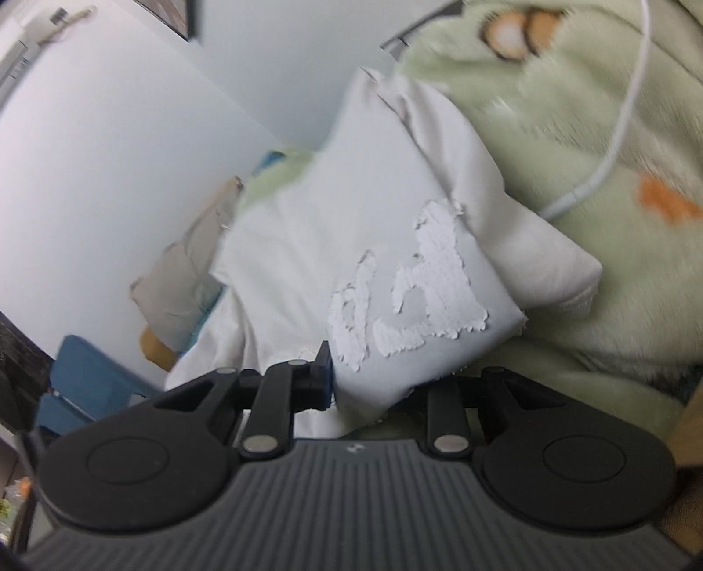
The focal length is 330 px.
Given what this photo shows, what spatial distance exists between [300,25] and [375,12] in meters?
0.226

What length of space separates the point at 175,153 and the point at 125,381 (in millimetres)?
1062

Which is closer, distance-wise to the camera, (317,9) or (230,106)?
(317,9)

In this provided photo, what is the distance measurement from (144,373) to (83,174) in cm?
96.1

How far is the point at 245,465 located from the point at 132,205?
146.1 centimetres

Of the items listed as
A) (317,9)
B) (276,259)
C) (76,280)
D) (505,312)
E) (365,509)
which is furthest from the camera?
(76,280)

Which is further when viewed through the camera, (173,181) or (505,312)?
(173,181)

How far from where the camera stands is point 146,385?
1276 mm

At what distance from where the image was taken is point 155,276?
110.6cm

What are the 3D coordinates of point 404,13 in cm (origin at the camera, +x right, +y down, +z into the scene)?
(7.1, -39.9, 38.3)

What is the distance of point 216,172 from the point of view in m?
1.250

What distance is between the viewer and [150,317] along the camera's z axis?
1103 mm

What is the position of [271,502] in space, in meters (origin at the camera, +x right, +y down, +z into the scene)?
(-0.014, 0.036, 0.041)

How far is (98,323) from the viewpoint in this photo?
1143mm

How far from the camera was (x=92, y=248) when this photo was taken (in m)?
1.078

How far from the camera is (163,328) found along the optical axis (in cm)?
110.6

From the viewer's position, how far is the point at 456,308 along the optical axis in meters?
0.084

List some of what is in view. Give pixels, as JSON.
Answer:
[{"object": "blanket", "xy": [593, 110]}, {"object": "white charging cable", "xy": [615, 145]}]
